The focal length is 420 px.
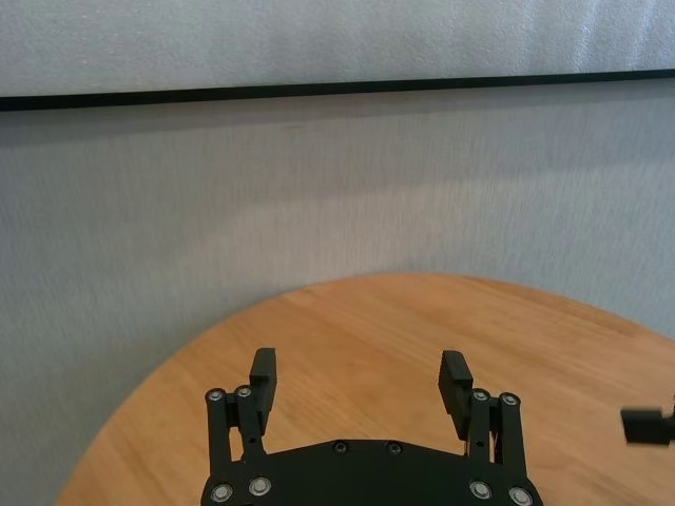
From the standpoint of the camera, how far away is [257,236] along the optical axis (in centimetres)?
49.8

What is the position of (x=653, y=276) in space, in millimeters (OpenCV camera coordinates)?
(619, 38, 790)

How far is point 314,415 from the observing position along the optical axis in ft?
1.166

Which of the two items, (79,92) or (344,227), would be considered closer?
(79,92)

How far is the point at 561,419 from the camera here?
0.347 m

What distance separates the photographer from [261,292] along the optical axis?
1.748 ft

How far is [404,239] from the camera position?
56.9 centimetres

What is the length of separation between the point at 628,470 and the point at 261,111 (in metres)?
0.449

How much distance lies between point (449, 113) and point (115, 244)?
41.8 centimetres

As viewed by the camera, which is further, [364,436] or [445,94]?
[445,94]

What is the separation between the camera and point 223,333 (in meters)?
0.459

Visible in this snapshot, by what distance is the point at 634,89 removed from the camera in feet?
1.903

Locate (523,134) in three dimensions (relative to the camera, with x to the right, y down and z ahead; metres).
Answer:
(0.257, -0.166, 0.554)

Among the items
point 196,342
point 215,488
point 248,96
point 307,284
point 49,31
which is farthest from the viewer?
point 307,284

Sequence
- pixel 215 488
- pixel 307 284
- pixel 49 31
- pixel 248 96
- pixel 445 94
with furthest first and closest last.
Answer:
pixel 307 284, pixel 445 94, pixel 248 96, pixel 49 31, pixel 215 488

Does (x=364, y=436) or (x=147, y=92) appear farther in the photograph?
(x=147, y=92)

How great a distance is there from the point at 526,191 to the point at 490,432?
1.767 ft

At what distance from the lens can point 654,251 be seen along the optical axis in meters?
0.758

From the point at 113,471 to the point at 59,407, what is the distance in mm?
267

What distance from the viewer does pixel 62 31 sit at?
0.326 meters

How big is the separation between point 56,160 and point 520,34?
20.08 inches

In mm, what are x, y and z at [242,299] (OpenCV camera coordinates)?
(-115, 54, 528)

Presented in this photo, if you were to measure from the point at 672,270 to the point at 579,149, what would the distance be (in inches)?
16.15
